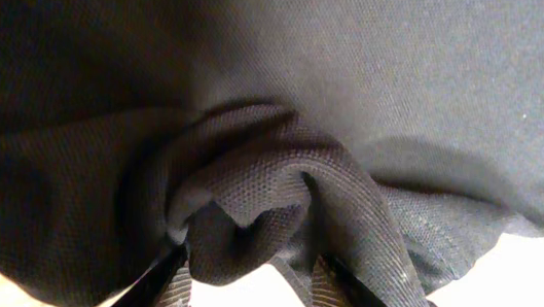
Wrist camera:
> Is the spot at (28, 257) or is the spot at (543, 246) the farther one from the camera? Tell me briefly.
The spot at (543, 246), by depth.
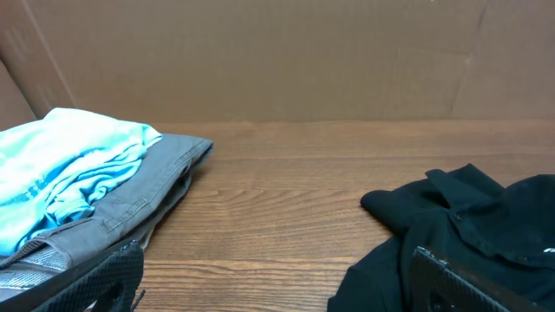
> Is the spot at (460, 233) or is the spot at (525, 147) the farther one from the camera? Tell me briefly.
The spot at (525, 147), by depth.
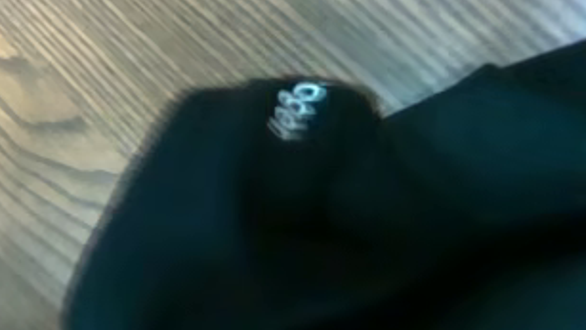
> Is the spot at (6, 248) or is the spot at (226, 121) the farther one from the camera? Tell me briefly.
The spot at (6, 248), by depth.
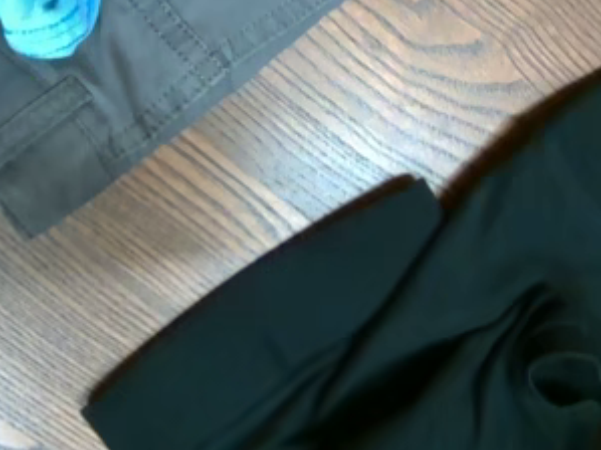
> Is the spot at (171, 45) or is the spot at (179, 350) the farther one from the camera? Tell me briefly.
The spot at (179, 350), by depth.
